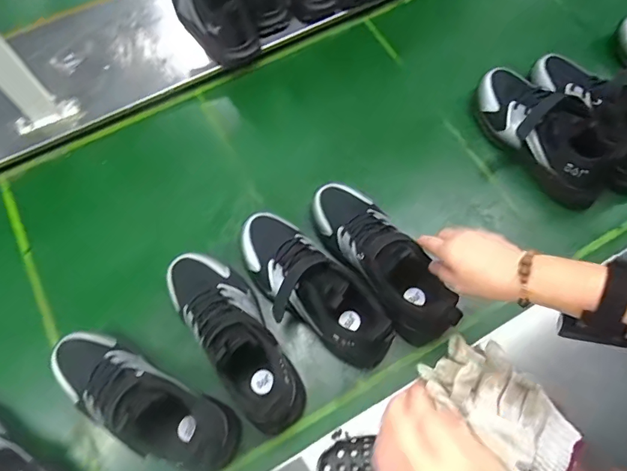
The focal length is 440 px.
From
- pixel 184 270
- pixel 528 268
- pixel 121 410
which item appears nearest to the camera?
pixel 528 268

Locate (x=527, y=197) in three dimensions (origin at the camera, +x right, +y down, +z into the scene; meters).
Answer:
(0.313, -0.056, 0.637)

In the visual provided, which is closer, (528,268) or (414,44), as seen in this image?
(528,268)

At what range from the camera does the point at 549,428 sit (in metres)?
0.485

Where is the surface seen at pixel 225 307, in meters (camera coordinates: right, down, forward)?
(-0.103, 0.084, 0.511)

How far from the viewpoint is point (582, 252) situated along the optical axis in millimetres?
613

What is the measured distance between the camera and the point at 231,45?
67.7 centimetres

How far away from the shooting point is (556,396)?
0.620m

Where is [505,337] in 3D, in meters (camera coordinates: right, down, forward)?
(0.283, 0.150, 0.642)

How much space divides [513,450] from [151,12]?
2.846 feet

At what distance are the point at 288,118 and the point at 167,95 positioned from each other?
20.4 cm

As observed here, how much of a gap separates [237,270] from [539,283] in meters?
0.377

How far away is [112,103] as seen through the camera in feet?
2.414

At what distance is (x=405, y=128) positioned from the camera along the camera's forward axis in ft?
2.317

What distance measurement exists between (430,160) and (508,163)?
0.115 metres

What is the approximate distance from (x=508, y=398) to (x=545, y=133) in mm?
353

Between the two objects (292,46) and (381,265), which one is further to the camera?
(292,46)

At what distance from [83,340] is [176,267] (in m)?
0.141

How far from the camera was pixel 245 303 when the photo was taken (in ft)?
1.779

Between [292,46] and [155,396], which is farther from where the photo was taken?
[292,46]

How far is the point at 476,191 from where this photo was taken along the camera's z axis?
656 millimetres

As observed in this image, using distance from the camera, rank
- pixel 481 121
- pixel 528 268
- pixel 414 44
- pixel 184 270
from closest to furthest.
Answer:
pixel 528 268 < pixel 184 270 < pixel 481 121 < pixel 414 44

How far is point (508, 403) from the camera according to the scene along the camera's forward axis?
1.568ft
